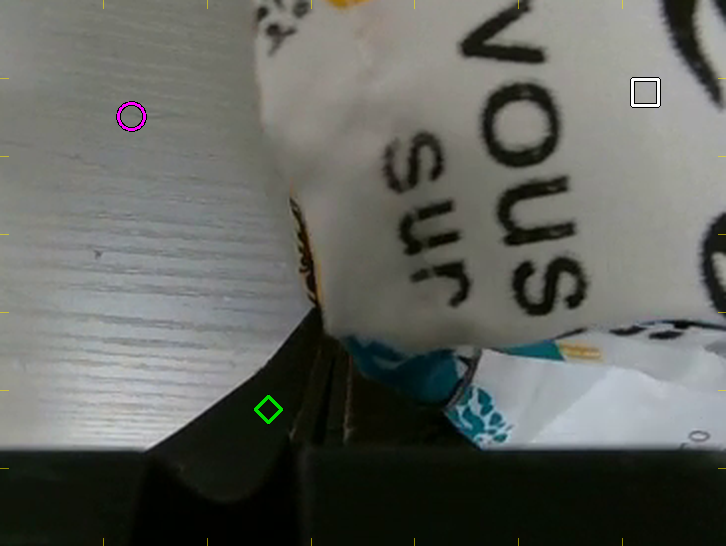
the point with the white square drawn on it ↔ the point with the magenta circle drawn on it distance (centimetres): 6.9
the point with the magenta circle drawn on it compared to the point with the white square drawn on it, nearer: point with the white square drawn on it
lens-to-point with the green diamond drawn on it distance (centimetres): 9.3
